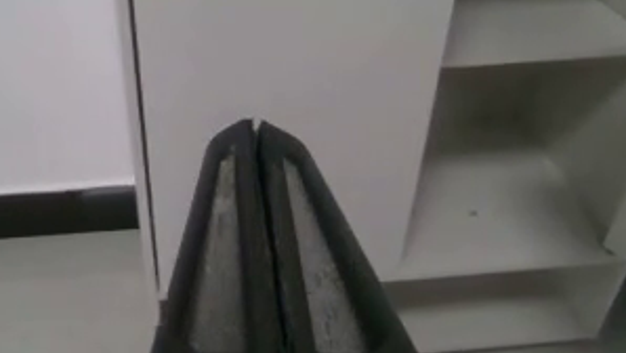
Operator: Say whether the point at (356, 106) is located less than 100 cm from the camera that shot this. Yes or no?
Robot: Yes.
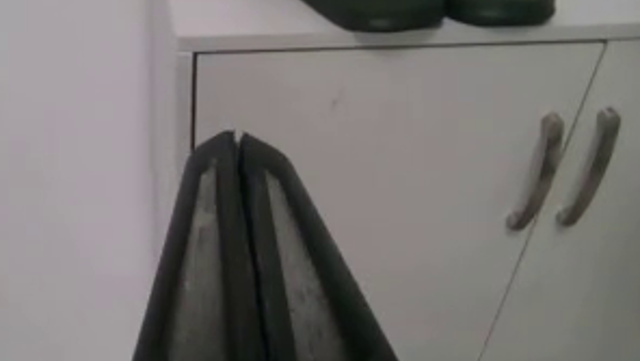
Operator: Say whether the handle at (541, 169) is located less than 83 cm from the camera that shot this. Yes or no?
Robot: Yes.
